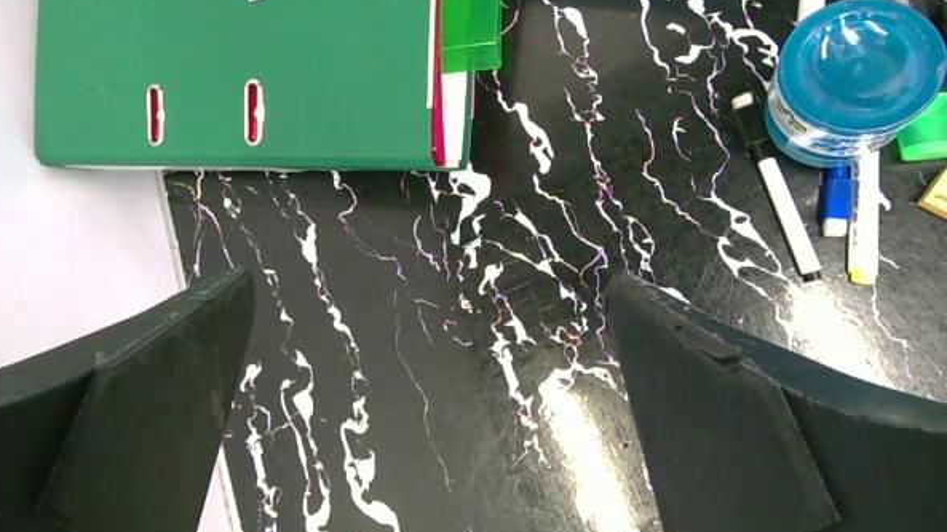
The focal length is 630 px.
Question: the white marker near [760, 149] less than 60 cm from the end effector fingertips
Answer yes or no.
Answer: Yes.

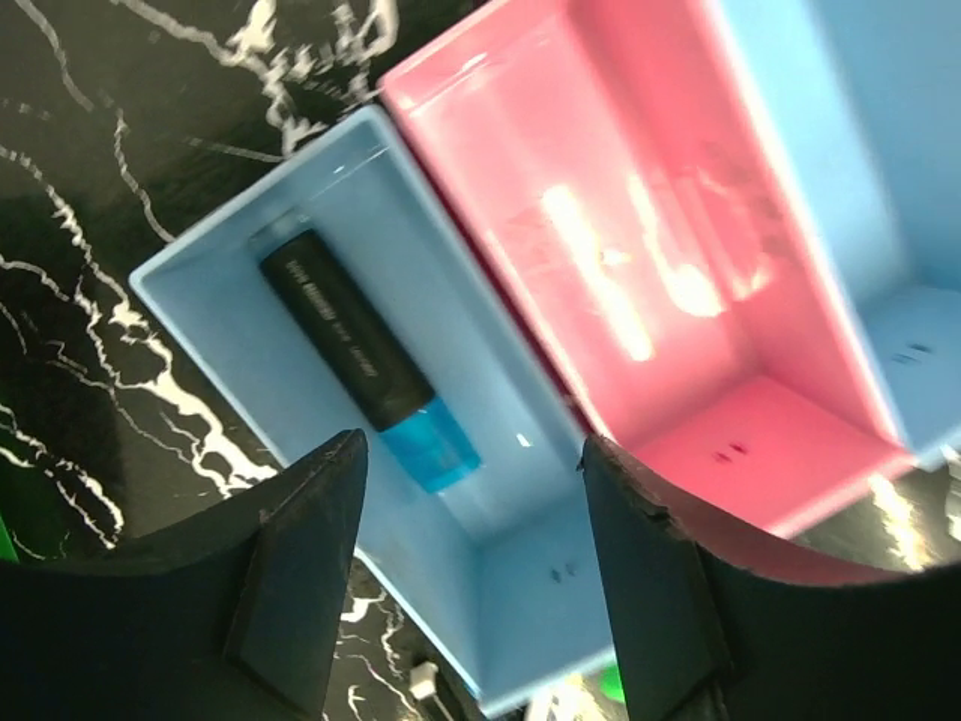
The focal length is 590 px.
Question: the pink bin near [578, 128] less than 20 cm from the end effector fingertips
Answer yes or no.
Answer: Yes.

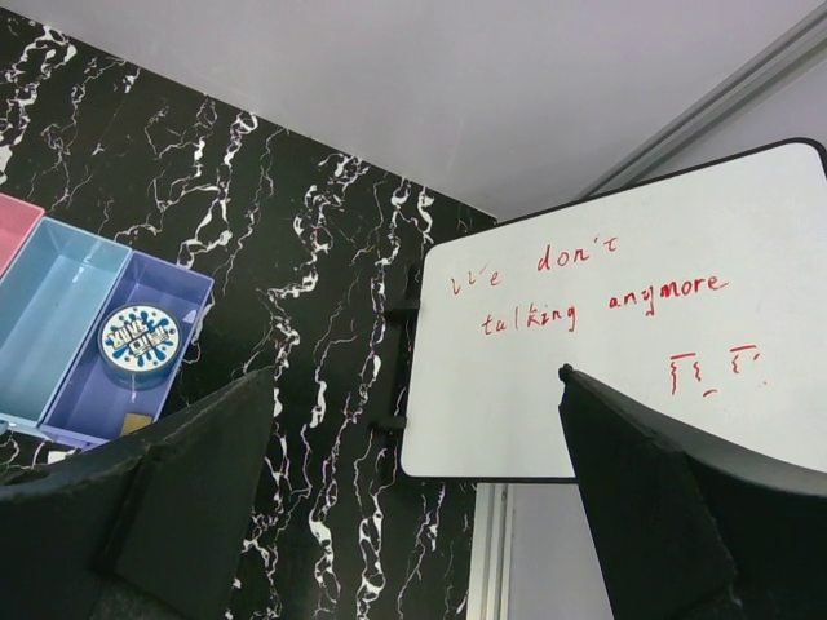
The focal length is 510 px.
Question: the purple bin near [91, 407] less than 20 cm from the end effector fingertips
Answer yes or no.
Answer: No.

